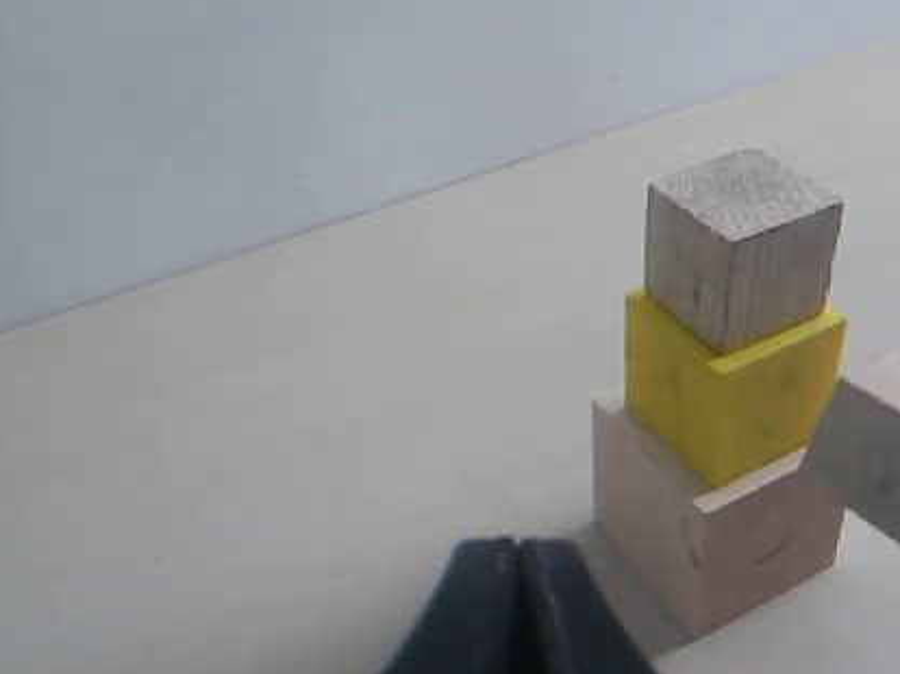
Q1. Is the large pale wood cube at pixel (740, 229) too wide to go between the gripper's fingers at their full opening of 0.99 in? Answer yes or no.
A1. Yes

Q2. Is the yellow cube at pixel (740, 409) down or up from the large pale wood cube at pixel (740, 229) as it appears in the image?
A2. Down

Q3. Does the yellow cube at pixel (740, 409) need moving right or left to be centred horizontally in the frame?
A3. Left

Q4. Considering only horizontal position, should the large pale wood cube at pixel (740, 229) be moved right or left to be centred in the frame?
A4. Left

